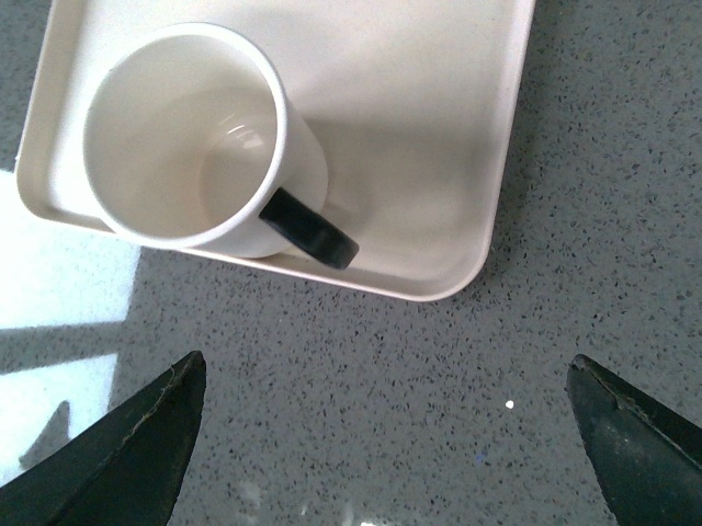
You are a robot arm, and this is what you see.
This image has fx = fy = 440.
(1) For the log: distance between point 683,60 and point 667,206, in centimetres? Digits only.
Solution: 7.8
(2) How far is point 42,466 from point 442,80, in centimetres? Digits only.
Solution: 24.7
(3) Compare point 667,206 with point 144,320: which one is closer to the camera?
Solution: point 667,206
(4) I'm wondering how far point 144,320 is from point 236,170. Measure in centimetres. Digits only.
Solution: 11.0
